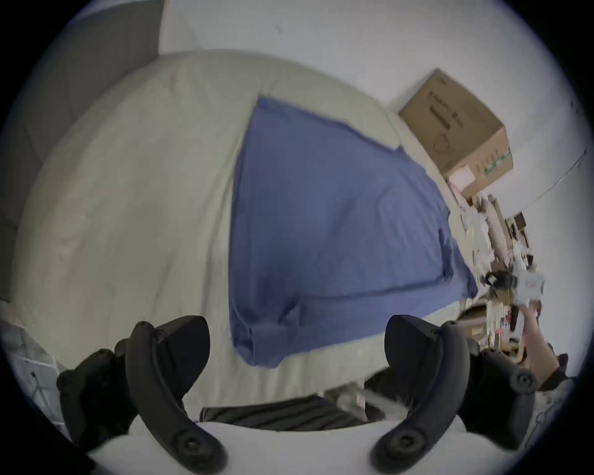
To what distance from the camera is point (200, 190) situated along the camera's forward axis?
0.616 feet

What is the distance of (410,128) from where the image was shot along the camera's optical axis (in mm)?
830

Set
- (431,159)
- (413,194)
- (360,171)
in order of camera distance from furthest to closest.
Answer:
(431,159) > (413,194) > (360,171)

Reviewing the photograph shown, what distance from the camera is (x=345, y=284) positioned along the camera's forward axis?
0.211 metres

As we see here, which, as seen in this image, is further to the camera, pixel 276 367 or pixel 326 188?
pixel 326 188

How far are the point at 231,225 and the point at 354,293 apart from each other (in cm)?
17.0

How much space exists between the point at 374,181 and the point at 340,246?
189 mm

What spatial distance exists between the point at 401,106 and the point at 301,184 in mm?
1256

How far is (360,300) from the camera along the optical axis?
0.207m

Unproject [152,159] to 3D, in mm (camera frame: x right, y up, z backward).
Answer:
(-202, 111, -174)

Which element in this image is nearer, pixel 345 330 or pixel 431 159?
pixel 345 330

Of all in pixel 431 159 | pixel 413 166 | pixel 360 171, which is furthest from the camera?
pixel 431 159

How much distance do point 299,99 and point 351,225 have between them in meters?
0.372

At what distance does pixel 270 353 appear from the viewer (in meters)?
0.148

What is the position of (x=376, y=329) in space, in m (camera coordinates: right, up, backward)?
(0.107, -0.123, -0.202)

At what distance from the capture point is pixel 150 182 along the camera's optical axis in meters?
0.164

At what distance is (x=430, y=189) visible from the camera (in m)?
0.463

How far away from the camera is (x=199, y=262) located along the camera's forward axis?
0.527 feet

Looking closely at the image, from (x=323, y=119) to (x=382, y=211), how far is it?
263 millimetres

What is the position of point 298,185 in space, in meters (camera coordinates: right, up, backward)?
(0.002, 0.076, -0.244)

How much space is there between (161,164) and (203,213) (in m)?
0.105

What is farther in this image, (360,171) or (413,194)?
(413,194)

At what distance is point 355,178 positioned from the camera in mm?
304
